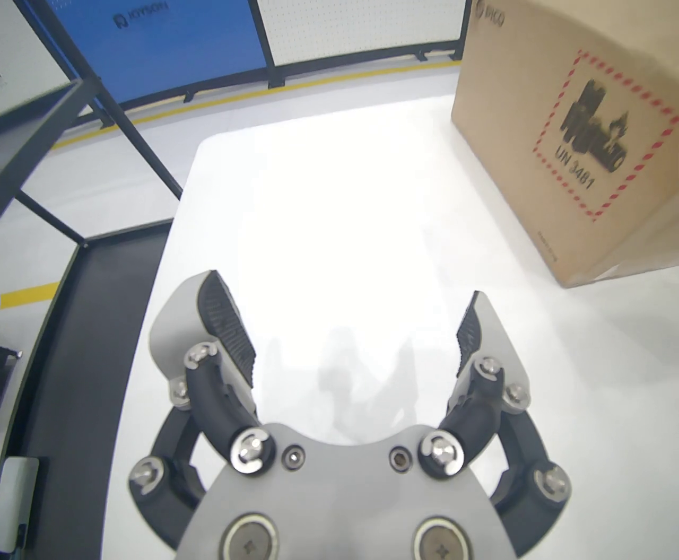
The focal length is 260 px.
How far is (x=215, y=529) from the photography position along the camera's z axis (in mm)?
47

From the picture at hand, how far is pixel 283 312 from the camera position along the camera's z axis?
23.6cm

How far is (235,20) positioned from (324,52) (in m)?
0.657

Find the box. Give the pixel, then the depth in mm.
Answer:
(573, 132), 180 mm

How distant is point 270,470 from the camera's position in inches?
2.22

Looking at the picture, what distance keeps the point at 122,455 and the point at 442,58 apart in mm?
2854

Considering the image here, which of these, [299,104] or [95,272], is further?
[299,104]

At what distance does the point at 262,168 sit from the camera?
0.354 m

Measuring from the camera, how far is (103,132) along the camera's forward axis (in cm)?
187.4

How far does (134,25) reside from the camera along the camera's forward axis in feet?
4.852

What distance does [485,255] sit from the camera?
25.0 cm

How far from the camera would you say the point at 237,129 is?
1.685 m

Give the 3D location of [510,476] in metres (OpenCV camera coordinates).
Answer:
(0.047, 0.057, 0.069)

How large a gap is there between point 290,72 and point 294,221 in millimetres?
2336

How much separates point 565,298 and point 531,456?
0.210 m

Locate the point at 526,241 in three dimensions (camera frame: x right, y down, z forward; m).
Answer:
(0.183, -0.039, 0.254)

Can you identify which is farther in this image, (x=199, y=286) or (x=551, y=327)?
(x=551, y=327)

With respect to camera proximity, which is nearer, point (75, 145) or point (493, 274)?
point (493, 274)
